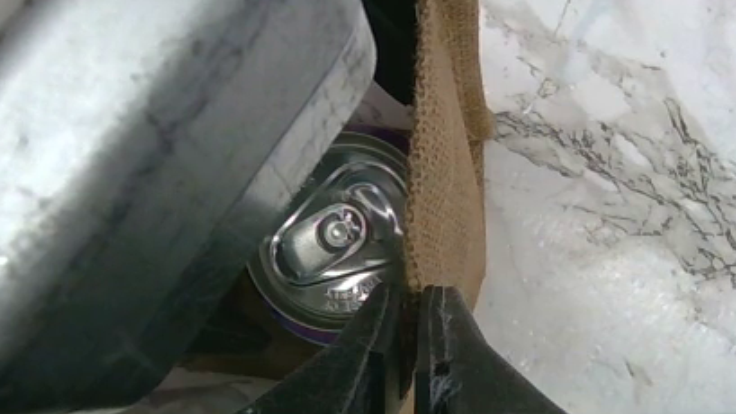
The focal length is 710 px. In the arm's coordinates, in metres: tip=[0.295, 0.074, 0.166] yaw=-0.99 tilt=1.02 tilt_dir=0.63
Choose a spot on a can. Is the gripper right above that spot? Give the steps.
Can: pixel (337, 243)
Where the gripper would land: (455, 302)
Error right in the image ≈ -0.025 m
Error up in the image ≈ 0.015 m
Image right, in the arm's axes = (cos(yaw), sin(yaw)) = (cos(-0.99), sin(-0.99)) = (0.549, -0.836)
Image up, in the arm's axes = (-sin(yaw), cos(yaw)) = (0.836, 0.549)
Move = error right · image right + error up · image up = -0.025 · (0.549, -0.836) + 0.015 · (0.836, 0.549) = (-0.001, 0.029) m
Target = tip + move = (0.295, 0.074) + (-0.001, 0.029) = (0.294, 0.103) m
Length of the move = √((-0.001)² + 0.029²) = 0.029 m
Lined up (within 0.02 m)? 0.029 ≥ 0.02, so no
